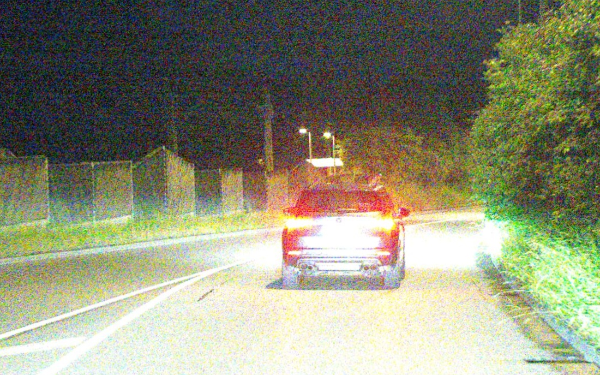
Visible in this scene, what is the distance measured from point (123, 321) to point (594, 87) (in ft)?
20.2

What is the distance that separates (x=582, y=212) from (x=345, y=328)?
339 centimetres

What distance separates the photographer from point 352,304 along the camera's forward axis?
82.8 ft

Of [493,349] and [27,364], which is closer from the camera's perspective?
[27,364]

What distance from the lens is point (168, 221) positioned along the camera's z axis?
5301cm

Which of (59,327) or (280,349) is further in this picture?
(59,327)

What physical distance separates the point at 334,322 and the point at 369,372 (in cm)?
597

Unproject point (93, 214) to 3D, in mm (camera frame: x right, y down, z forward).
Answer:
(-5183, 676, 46836)

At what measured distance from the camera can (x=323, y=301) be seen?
25.8 metres

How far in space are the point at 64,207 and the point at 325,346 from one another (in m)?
26.2

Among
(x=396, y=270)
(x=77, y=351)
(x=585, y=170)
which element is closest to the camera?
(x=77, y=351)

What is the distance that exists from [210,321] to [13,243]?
16895 millimetres

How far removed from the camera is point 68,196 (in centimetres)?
4475

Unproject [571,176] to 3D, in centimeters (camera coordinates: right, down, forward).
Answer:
(347, -14, 2392)

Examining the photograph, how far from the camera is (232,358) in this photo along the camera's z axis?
1732 centimetres

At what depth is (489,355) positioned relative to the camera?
1799cm

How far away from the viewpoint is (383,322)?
2197cm

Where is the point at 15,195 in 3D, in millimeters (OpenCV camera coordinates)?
(-6186, 171, 40718)

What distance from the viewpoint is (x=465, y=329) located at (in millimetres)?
20723

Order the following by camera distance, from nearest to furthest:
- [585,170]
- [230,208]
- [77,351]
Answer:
[77,351] < [585,170] < [230,208]

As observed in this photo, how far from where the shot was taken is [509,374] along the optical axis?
15877 millimetres

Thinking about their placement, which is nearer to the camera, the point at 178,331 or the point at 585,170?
the point at 178,331

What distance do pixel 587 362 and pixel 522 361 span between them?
1.93 feet
